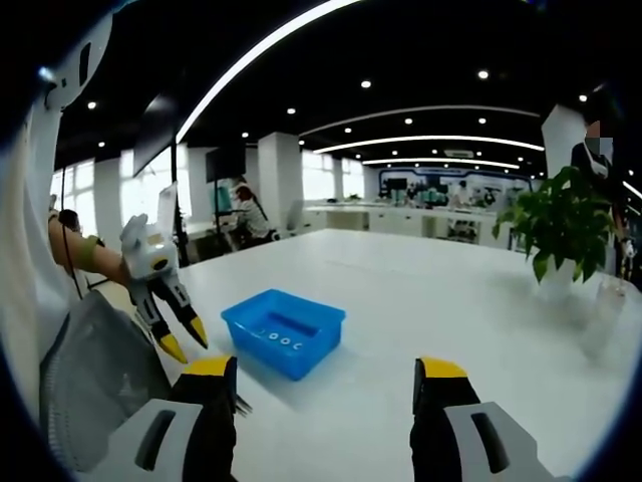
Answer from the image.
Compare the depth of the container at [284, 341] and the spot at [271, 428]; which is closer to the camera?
The spot at [271, 428]
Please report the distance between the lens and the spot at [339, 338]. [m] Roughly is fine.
0.30m
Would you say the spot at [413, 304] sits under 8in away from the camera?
No
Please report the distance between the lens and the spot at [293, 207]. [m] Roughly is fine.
2.50m
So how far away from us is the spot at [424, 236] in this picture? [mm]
2671mm
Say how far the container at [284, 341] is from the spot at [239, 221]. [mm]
2201mm
